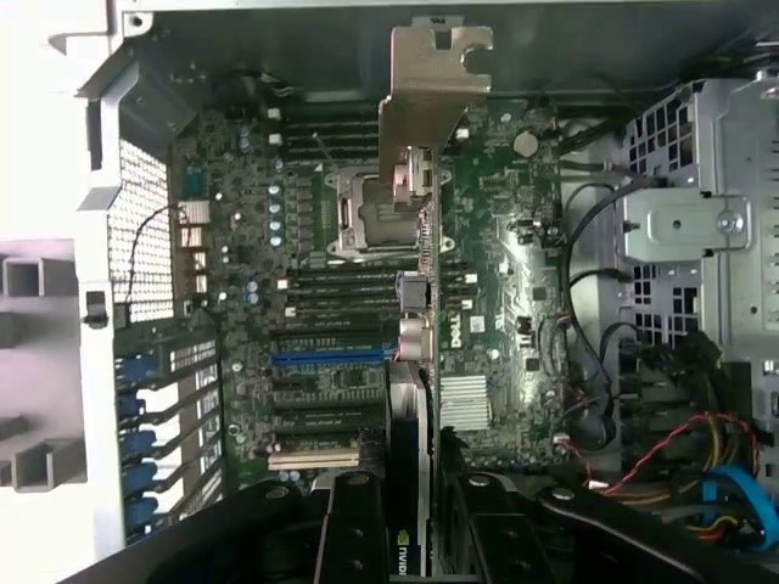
Prompt: Does the right side of the frame lie nearer to the silver metal bracket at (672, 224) than the left side does? Return JSON.
Response: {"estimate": "yes"}

Prompt: If I pad the canvas so the silver metal bracket ends up centred, which side needs the extra padding, right or left? Return JSON.
Response: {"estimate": "right"}

